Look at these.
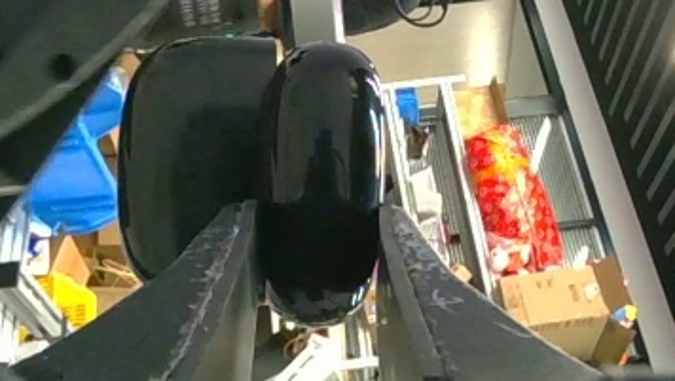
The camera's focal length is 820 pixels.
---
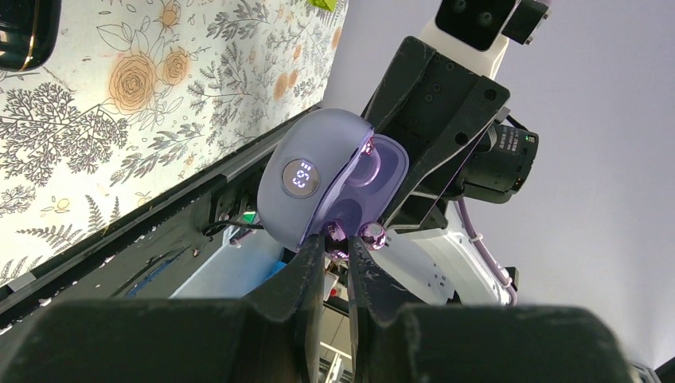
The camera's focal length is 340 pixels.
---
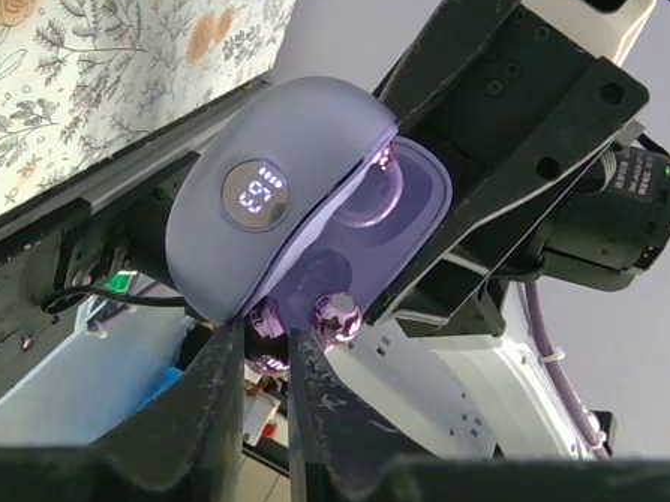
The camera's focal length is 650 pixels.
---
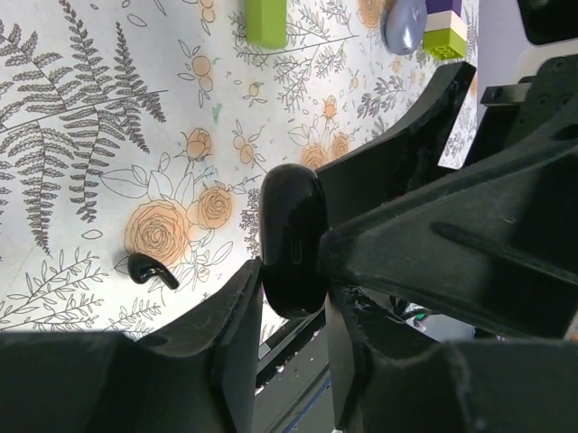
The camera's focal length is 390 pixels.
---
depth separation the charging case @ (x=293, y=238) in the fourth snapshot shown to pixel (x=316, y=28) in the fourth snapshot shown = 18 centimeters
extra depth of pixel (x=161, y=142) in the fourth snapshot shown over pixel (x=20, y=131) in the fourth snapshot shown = 5 centimeters
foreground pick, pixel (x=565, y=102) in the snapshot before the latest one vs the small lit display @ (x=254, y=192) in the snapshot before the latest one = the small lit display @ (x=254, y=192) in the snapshot before the latest one
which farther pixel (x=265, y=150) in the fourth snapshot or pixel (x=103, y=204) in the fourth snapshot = pixel (x=265, y=150) in the fourth snapshot
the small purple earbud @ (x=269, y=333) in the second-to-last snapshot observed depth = 15 centimeters
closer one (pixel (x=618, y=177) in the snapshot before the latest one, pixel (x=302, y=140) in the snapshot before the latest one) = pixel (x=302, y=140) in the snapshot before the latest one
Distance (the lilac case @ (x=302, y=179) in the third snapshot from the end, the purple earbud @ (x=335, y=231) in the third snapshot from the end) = 3 centimeters
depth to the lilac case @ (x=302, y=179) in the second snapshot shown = 14 centimeters
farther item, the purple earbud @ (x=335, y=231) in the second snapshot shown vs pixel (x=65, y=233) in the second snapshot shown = pixel (x=65, y=233) in the second snapshot shown
